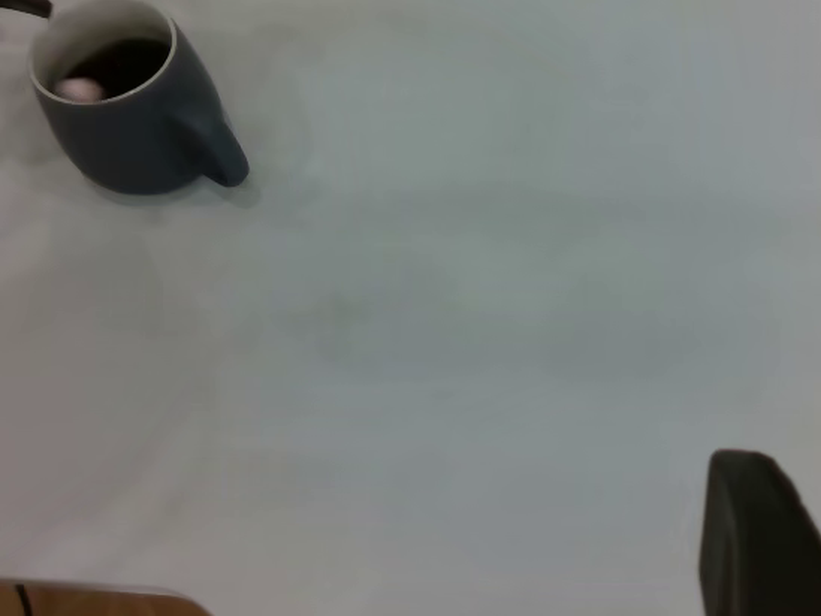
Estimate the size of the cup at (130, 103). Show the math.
Physical span ≈ 11.6 cm
Edge pixels: (86, 3), (169, 190)
Span in pixels = √((169 − 86)² + (190 − 3)²) = 205 px
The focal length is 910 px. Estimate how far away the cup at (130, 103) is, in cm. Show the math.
Distance from the camera = focal length × physical span / span in pixels = 910 × 11.6 / 205 = 51.5 cm
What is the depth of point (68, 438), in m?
0.490
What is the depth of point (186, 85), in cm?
51.8
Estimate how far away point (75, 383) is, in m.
0.506
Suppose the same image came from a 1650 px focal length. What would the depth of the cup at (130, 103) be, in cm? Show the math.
Distance from the camera = focal length × physical span / span in pixels = 1650 × 11.6 / 205 = 93.4 cm
